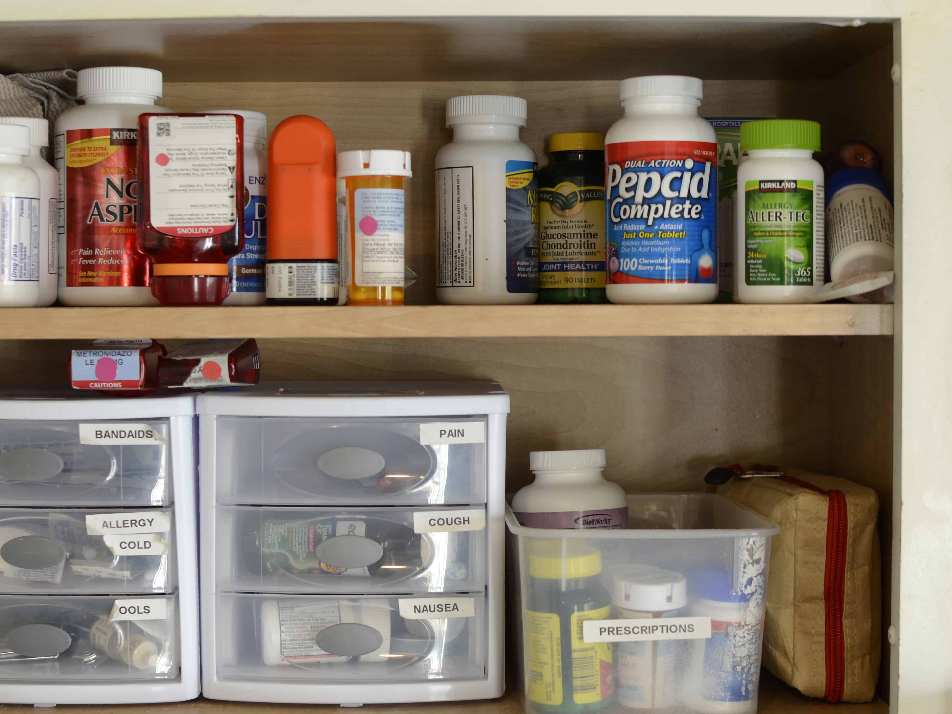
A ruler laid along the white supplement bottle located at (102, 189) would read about 13.9 centimeters.
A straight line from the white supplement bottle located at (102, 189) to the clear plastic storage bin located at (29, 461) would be 16.7 centimeters long.
